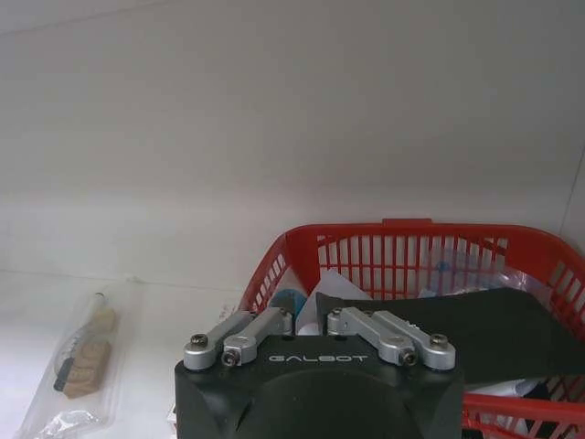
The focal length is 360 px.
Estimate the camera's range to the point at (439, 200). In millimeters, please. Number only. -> 319
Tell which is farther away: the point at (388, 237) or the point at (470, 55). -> point at (388, 237)
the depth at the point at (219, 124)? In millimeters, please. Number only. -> 340
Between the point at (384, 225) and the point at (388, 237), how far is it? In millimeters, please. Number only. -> 20
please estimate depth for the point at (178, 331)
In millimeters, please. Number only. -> 423
